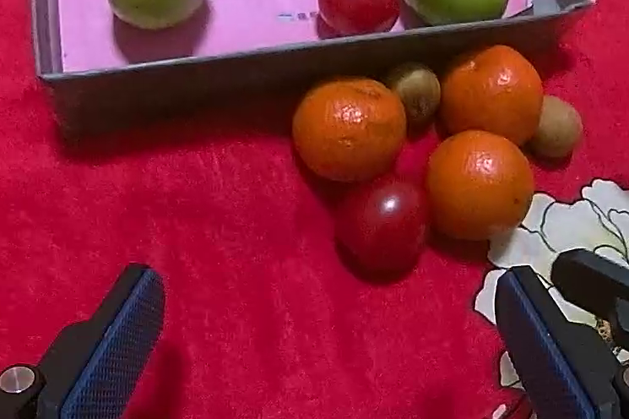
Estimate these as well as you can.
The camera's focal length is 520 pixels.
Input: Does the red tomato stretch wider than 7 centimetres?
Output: No.
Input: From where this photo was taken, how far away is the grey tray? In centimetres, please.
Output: 17 centimetres.
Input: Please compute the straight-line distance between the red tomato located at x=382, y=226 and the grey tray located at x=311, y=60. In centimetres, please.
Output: 6 centimetres.
